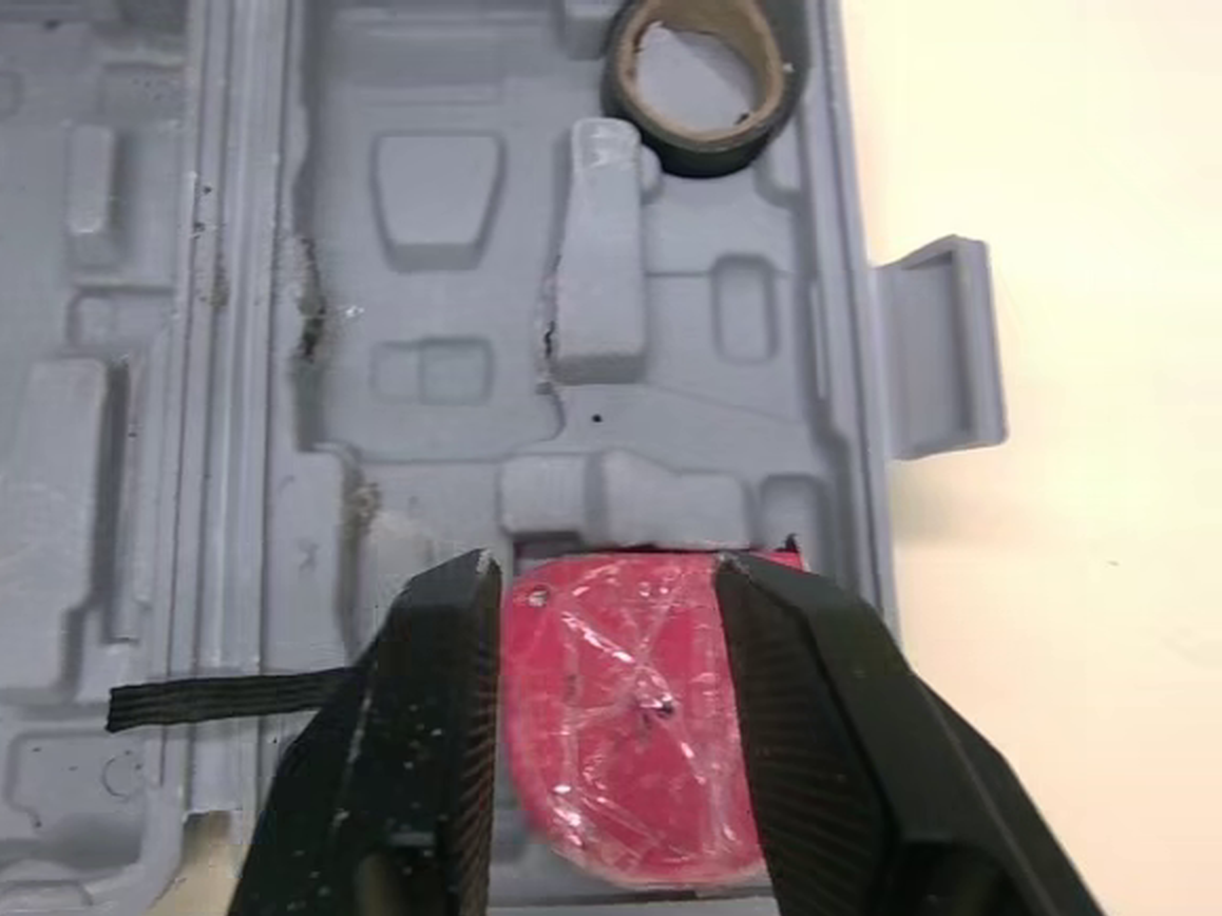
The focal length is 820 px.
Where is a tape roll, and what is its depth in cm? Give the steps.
Pixel: (689, 153)
Edge pixels: (604, 88), (796, 88)
Size in the image = 796 - 604 = 192 px
Actual size ≈ 4.0 cm
Depth = focal length · actual size / size in the image = 820 · 4.0 / 192 = 17.1 cm
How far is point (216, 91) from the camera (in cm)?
16.2
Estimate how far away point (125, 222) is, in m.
0.167
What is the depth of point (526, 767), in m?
0.133
